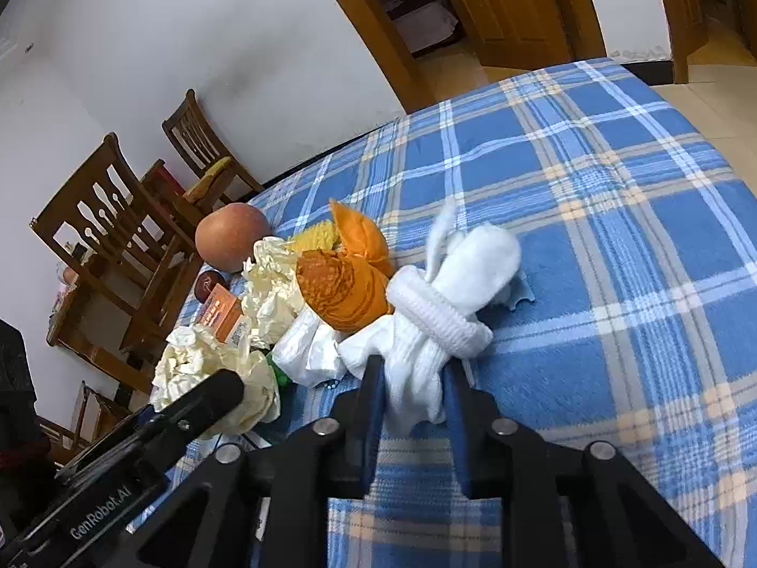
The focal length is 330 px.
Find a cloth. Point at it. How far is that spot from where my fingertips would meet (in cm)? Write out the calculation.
Where the fingertips would meet: pixel (414, 372), depth ≈ 12.9 cm
Cloth: pixel (432, 324), depth ≈ 10.7 cm
Forward = object depth - fingertip depth = 10.7 - 12.9 = -2.2 cm
Right of the fingertips ≈ 0.6 cm
Down from the fingertips ≈ -2.3 cm
Straight-line distance = sqrt(forward^2 + right^2 + down^2) = sqrt((-2.2)^2 + 0.6^2 + (-2.3)^2) = 3.2 cm
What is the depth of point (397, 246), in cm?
20.7
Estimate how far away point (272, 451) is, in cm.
7.2
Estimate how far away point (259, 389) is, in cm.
14.3
